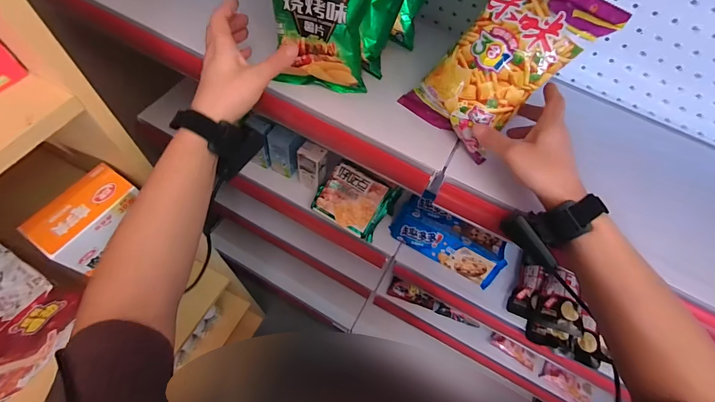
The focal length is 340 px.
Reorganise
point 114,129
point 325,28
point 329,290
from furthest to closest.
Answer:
point 329,290
point 325,28
point 114,129

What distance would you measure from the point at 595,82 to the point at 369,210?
1.434 feet

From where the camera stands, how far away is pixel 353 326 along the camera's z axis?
1.29 meters

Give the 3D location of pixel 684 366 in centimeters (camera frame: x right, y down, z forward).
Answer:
(27.4, 13.9, 28.7)

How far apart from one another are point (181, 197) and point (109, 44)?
55.9 cm

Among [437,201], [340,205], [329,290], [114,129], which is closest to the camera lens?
[114,129]

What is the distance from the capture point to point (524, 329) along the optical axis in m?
0.67

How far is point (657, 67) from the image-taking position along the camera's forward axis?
1.572ft

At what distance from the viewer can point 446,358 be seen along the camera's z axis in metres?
1.18

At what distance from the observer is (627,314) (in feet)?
1.04

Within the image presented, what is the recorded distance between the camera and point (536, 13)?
36.6cm

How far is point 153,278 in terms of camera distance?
341mm

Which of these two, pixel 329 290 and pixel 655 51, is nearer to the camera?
pixel 655 51

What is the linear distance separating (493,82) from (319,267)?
2.680 ft

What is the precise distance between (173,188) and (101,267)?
9.6cm

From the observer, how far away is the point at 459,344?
101.2cm

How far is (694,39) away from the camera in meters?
0.44

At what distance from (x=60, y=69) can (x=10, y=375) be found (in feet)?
1.31

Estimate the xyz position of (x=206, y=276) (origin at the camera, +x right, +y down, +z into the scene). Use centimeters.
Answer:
(-35.6, 17.7, 80.9)

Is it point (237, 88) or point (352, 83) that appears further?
point (352, 83)

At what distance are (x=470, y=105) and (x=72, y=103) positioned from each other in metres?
0.41

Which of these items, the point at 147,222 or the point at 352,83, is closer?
the point at 147,222

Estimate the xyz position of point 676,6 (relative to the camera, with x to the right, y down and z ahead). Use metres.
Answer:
(0.392, -0.239, 0.422)
